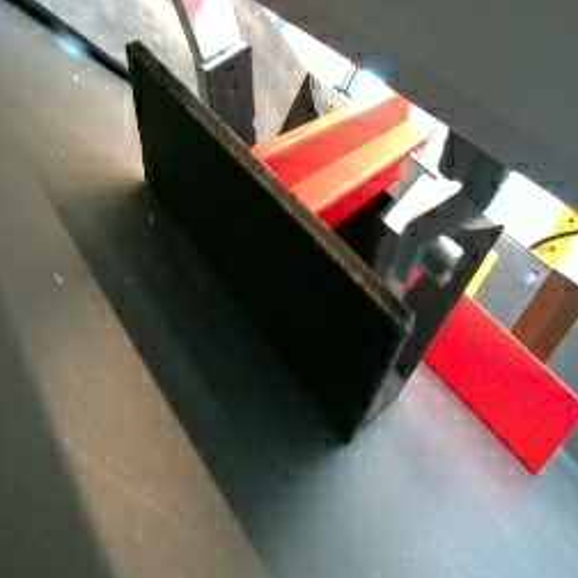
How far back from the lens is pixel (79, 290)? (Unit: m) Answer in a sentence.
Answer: It's about 0.078 meters away.
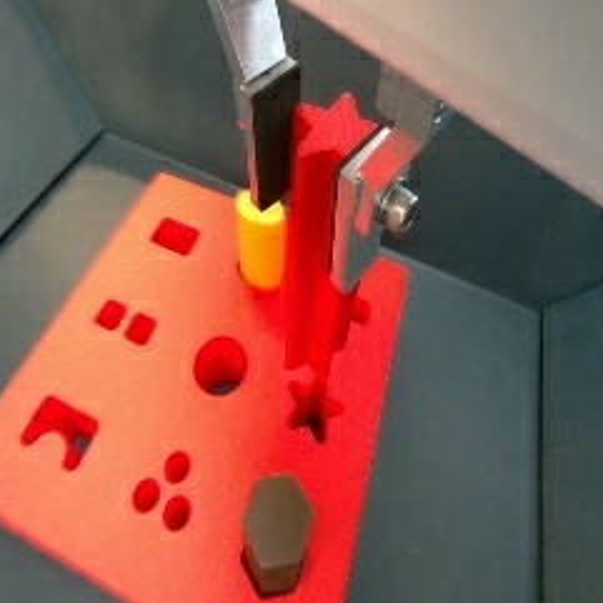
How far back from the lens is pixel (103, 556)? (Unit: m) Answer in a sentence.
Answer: It's about 0.205 meters away.
